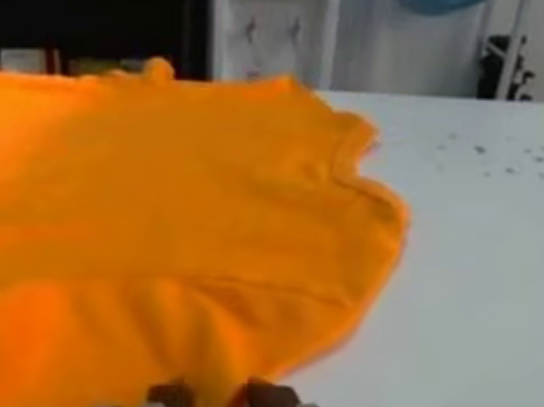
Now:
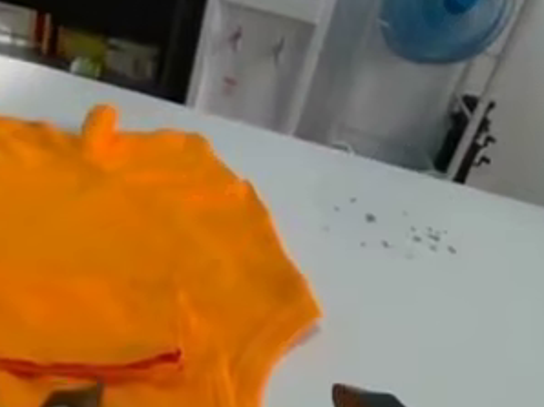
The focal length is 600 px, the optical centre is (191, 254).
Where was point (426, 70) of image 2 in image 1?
[445, 20]
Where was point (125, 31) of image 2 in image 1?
[134, 50]
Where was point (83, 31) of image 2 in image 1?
[93, 60]
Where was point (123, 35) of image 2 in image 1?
[132, 55]
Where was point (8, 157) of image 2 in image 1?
[89, 160]
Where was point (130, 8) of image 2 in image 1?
[135, 26]
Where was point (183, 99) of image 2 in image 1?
hidden
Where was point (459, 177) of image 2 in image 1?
hidden
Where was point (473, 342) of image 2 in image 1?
out of view
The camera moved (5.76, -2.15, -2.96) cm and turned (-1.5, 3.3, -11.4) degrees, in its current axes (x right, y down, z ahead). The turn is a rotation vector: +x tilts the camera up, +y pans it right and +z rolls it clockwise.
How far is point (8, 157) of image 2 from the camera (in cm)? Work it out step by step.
In image 1: (89, 160)
Lens distortion: small
Corrected for the turn = (89, 160) rotated by (1.5, -3.3, 11.4) degrees = (75, 121)
Parallax in x = 75 − 8 = 67 px
Pixels from centre = 75 − 191 = -116 px
Depth = (focal length × move right − pixels from centre × move ahead) / parallax = (600 × 5.76 − (-116) × (-2.96)) / 67 = (3456 − 343.36) / 67 = 3112.64 / 67 = 46.5 cm
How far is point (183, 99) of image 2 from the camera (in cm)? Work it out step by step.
In image 1: hidden, so can't triangulate
Depth by eye ≈ 161.8 cm
